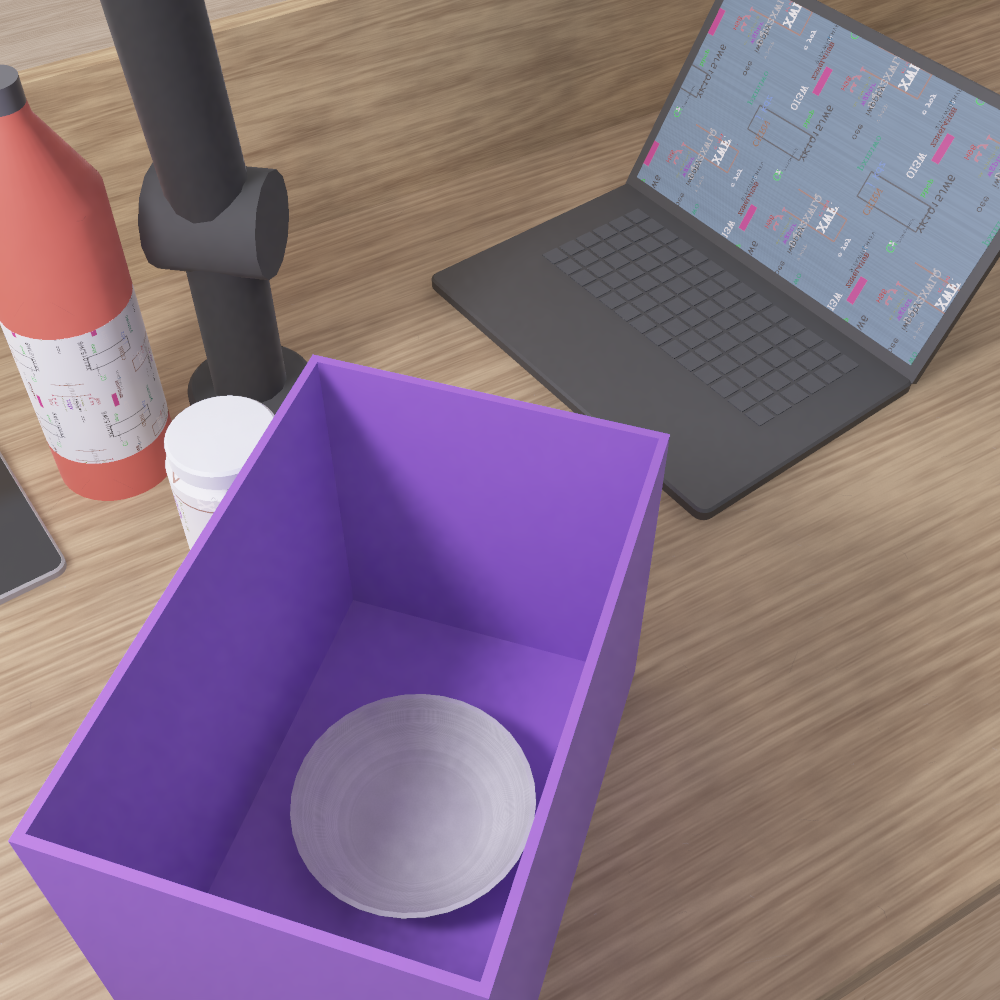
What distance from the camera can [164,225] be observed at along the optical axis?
31.05 inches

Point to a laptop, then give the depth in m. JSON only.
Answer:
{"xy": [759, 249], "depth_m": 1.047}

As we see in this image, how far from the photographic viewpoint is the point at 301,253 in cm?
108.8

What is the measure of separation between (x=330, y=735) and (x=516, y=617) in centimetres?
14.1

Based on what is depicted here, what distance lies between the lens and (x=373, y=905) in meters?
0.667

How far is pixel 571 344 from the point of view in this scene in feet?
3.250

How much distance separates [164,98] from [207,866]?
437mm

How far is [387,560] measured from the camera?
78.6 centimetres

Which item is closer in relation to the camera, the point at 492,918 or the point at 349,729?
the point at 492,918

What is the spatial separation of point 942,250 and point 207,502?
58.7cm

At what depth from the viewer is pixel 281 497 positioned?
66.5 cm

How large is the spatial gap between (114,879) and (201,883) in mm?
216

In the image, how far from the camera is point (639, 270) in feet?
3.450

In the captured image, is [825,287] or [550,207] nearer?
[825,287]

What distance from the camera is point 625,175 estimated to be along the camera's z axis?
1.167 m

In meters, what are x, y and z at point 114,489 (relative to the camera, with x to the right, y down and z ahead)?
(-0.279, -0.008, 0.888)

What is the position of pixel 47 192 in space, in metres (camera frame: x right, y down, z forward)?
(-0.265, -0.180, 0.718)

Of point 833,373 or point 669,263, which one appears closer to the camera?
point 833,373
